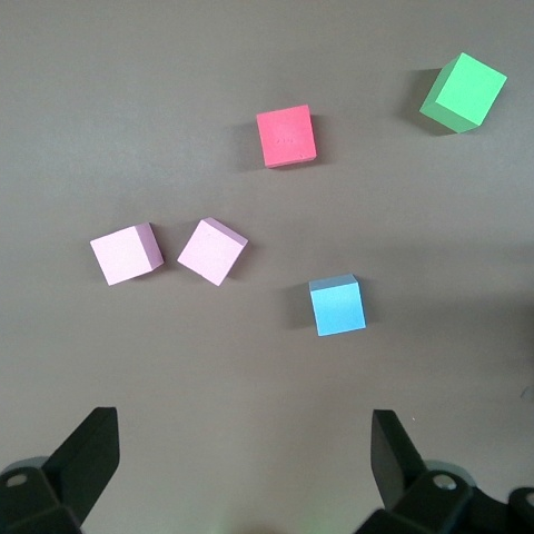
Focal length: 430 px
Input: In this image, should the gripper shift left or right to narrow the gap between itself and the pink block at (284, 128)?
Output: right
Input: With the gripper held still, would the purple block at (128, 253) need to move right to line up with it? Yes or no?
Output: yes
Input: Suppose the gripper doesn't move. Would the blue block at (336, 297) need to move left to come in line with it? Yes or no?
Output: yes
